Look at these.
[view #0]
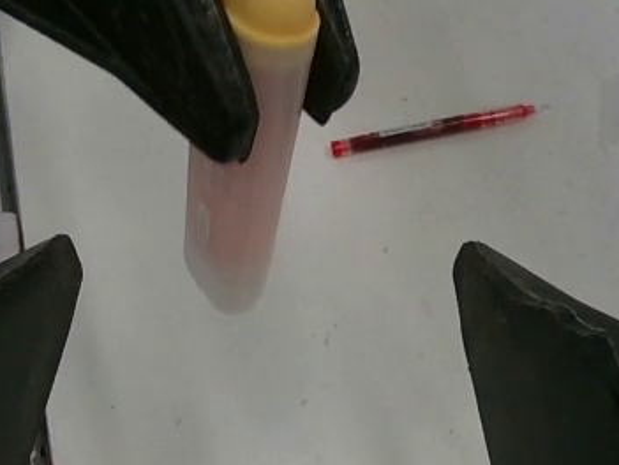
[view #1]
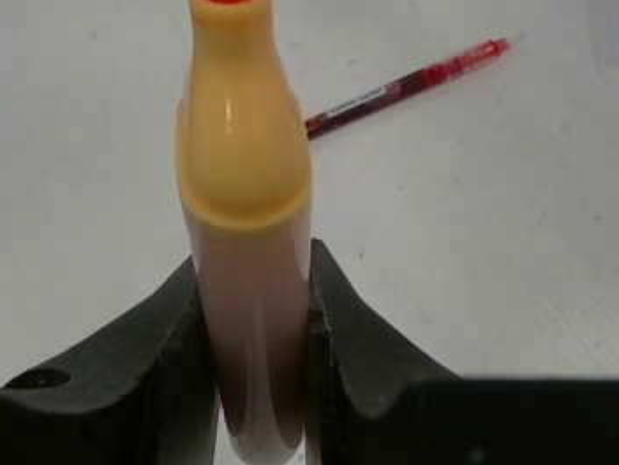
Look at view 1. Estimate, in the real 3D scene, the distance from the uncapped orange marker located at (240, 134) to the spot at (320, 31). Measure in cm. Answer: roughly 28.7 cm
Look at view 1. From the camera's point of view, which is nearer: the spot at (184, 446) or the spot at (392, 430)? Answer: the spot at (392, 430)
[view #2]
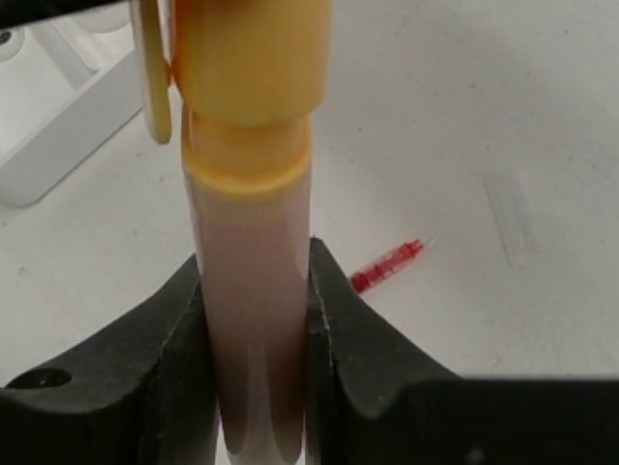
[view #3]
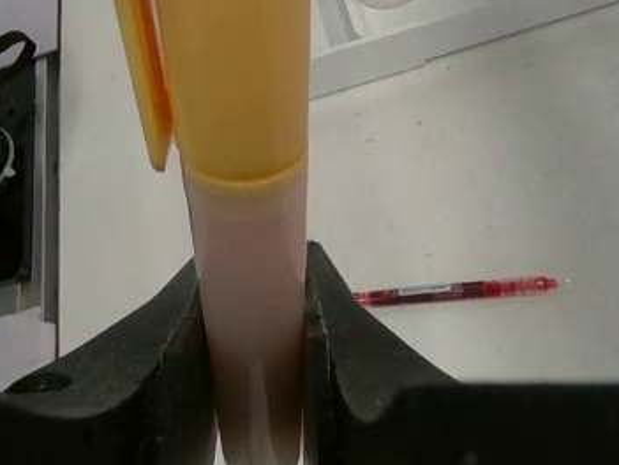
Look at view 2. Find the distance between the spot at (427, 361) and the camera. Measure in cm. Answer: roughly 8.7 cm
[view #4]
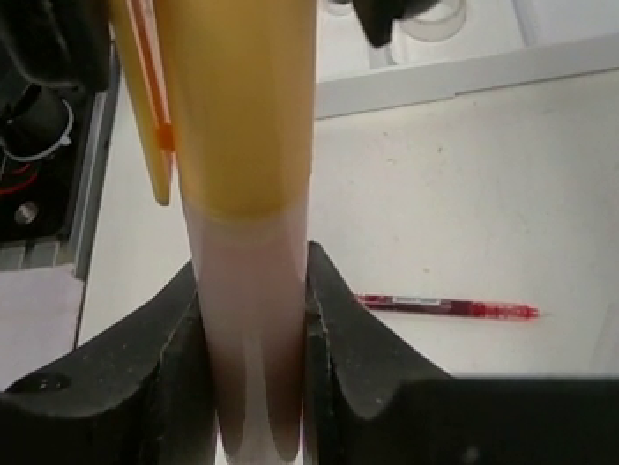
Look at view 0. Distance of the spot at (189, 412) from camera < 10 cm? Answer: no
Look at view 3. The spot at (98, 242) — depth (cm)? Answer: roughly 48.2 cm
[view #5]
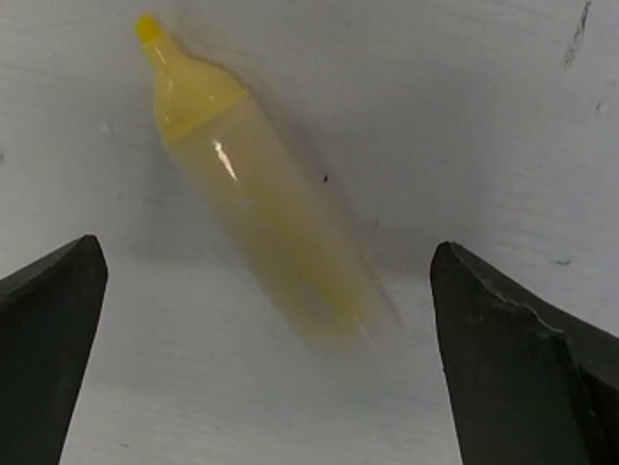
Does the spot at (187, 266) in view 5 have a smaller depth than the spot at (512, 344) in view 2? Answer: yes
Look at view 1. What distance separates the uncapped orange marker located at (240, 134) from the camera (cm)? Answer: roughly 6.9 cm
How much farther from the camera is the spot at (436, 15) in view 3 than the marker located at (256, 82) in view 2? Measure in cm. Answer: 42.7 cm
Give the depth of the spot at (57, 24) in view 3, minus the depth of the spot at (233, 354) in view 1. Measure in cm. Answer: 48.4 cm
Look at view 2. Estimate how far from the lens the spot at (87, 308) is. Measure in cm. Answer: roughly 37.5 cm
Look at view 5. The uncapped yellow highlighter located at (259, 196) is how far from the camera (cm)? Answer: roughly 15.9 cm
